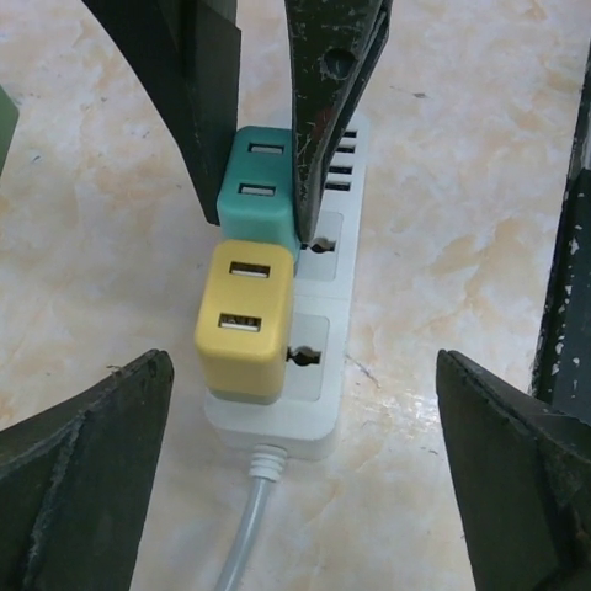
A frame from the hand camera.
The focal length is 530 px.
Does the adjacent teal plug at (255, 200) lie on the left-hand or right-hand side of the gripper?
left
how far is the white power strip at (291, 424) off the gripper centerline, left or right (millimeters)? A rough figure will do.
left: 4
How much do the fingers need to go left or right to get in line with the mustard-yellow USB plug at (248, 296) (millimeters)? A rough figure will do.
left: 16
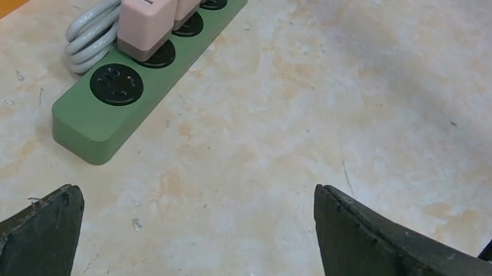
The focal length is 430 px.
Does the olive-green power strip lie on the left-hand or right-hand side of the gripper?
left
